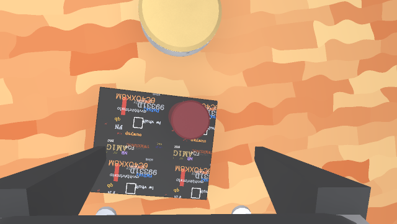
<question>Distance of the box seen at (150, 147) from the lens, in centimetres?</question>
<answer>27.5 centimetres</answer>
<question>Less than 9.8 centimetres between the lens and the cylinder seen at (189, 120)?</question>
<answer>No</answer>
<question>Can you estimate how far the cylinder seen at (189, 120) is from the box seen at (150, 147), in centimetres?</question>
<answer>8.9 centimetres</answer>
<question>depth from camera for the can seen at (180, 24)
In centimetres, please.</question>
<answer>27.4 centimetres</answer>
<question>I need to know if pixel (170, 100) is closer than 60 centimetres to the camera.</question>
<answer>Yes</answer>
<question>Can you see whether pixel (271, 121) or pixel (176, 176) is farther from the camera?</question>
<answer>Pixel (271, 121)</answer>
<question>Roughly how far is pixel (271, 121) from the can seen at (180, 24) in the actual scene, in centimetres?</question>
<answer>15.3 centimetres</answer>
